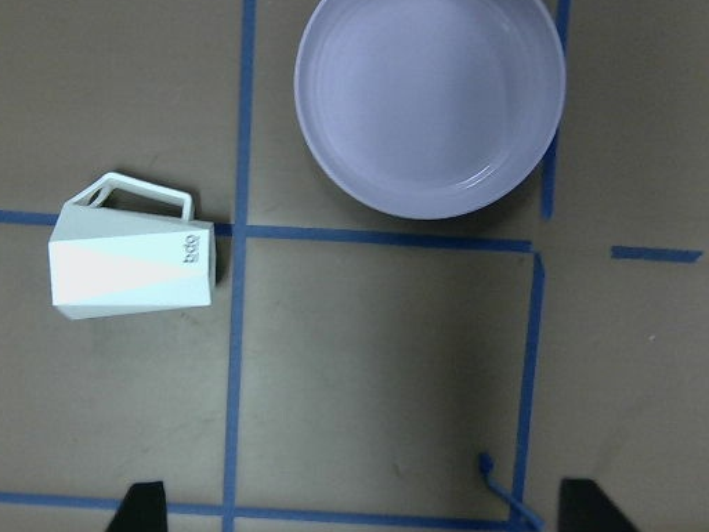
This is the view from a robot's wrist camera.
what in-plane offset gets the end effector aligned with the plate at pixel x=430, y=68 in the wrist cam view
A. left: 7.5 cm; down: 16.7 cm
B. left: 7.5 cm; up: 16.7 cm
C. right: 7.5 cm; up: 16.7 cm
D. right: 7.5 cm; down: 16.7 cm
C.
After going 70 cm forward, am I still short of the plate?
A. Yes
B. No
B.
